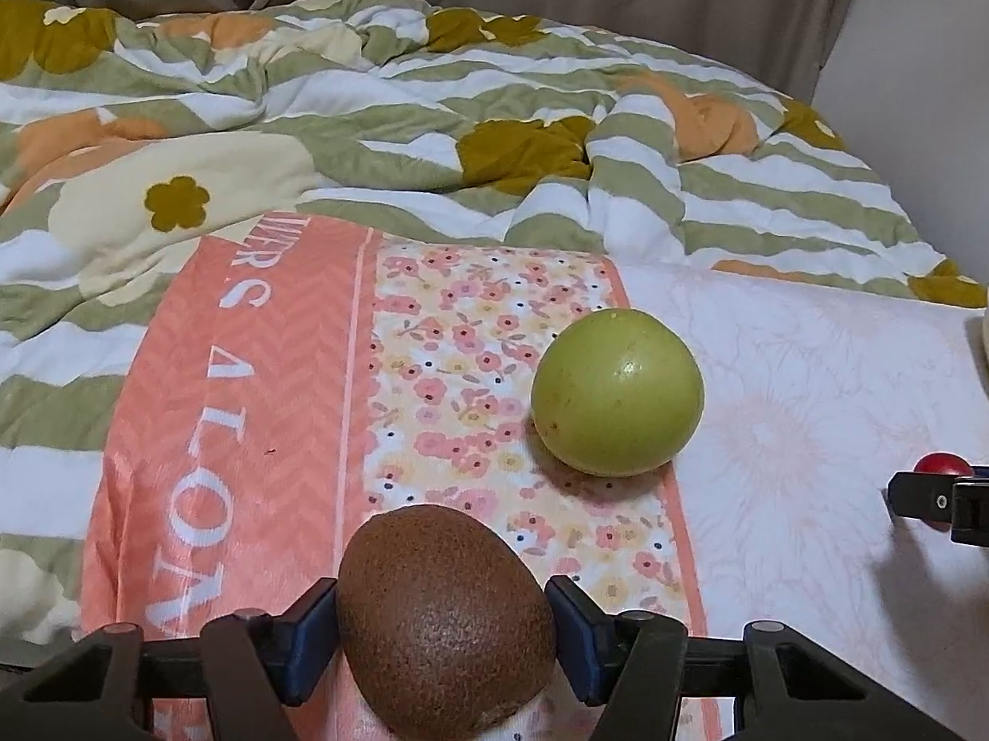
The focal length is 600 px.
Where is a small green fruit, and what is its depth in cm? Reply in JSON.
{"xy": [615, 406], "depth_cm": 16.7}
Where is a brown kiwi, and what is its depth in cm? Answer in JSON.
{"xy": [447, 633], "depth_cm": 12.3}
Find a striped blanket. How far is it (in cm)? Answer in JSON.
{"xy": [67, 154], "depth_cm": 52.8}
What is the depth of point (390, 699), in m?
0.124
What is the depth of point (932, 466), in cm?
19.4
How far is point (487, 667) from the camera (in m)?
0.122
